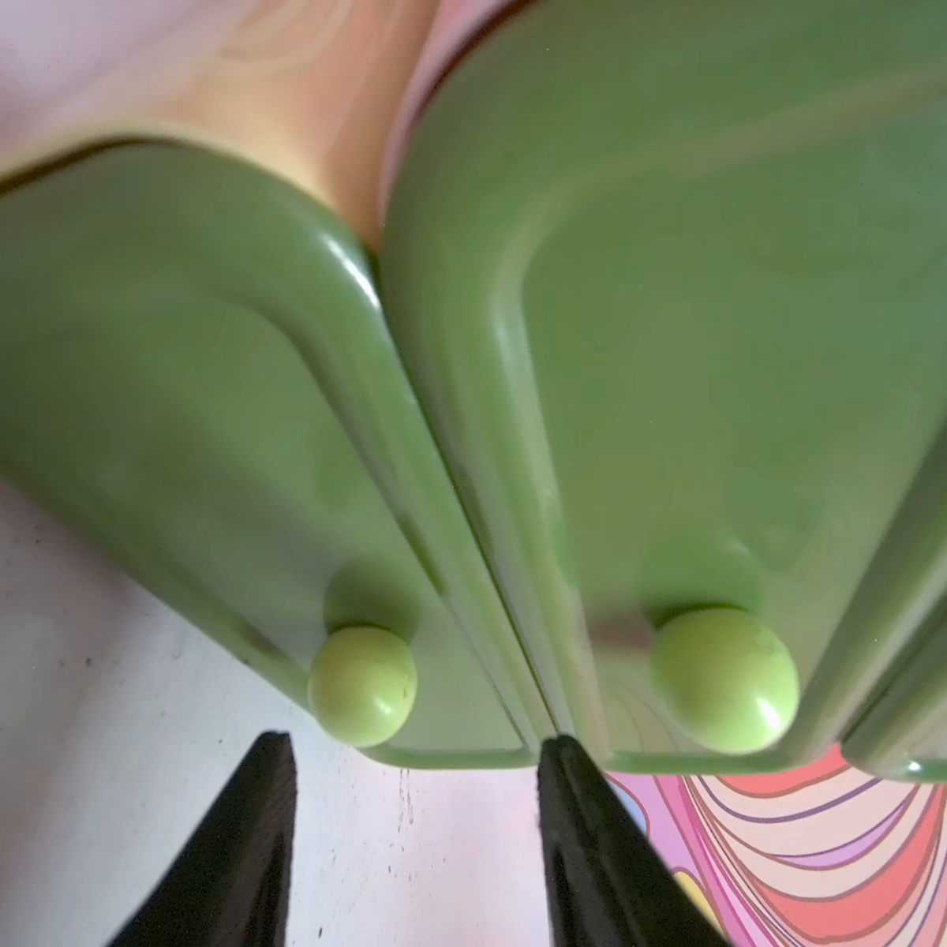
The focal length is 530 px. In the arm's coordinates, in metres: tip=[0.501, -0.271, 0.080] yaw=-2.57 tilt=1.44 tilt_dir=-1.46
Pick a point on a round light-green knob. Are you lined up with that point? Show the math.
Round light-green knob: pixel (721, 665)
Going straight down, the gripper lands at: (149, 778)
Error right in the picture ~ 0.001 m
Error up in the picture ~ 0.012 m
Picture right, in the arm's axes = (cos(yaw), sin(yaw)) = (cos(-2.57), sin(-2.57)) = (-0.841, -0.541)
Picture up, in the arm's axes = (-sin(yaw), cos(yaw)) = (0.541, -0.841)
Move = error right * picture right + error up * picture up = 0.001 * (-0.841, -0.541) + 0.012 * (0.541, -0.841) = (0.006, -0.011) m
Goal = tip + move = (0.501, -0.271) + (0.006, -0.011) = (0.507, -0.282) m
Length of the move = sqrt(0.006**2 + (-0.011)**2) = 0.013 m
Lined up (within 0.02 m)? 0.013 < 0.02, so yes
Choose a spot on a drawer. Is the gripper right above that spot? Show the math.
Drawer: pixel (784, 251)
Going straight down, the gripper lands at: (149, 778)
Error right in the picture ~ -0.065 m (as if seen from straight overhead; perspective puts the point's pixel right of the landing spot)
Error up in the picture ~ 0.029 m
Picture right, in the arm's axes = (cos(yaw), sin(yaw)) = (cos(-2.57), sin(-2.57)) = (-0.841, -0.541)
Picture up, in the arm's axes = (-sin(yaw), cos(yaw)) = (0.541, -0.841)
Move = error right * picture right + error up * picture up = -0.065 * (-0.841, -0.541) + 0.029 * (0.541, -0.841) = (0.070, 0.011) m
Goal = tip + move = (0.501, -0.271) + (0.070, 0.011) = (0.571, -0.260) m
Length of the move = sqrt(0.070**2 + 0.011**2) = 0.071 m
Lined up (within 0.02 m)? 0.071 >= 0.02, so no
